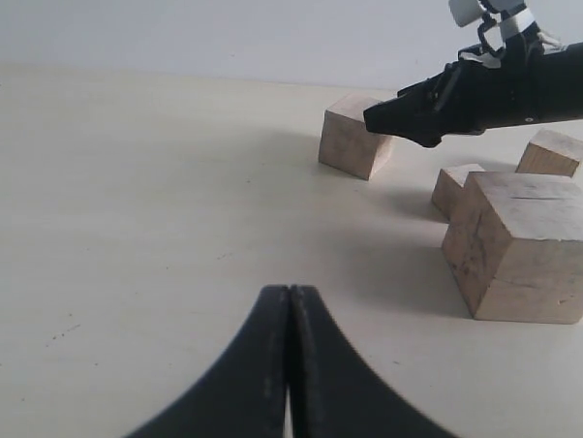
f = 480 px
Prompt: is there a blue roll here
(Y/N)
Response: N

Prompt: From the viewpoint of this shot, is pixel (61,174) under 0.21 m away? (Y/N)
Response: N

Prompt: Measure pixel (558,236) to pixel (491,367), straight line.
Response: Close to 0.093 m.

Prompt: Locate the largest cube with one point.
Response: (528,247)

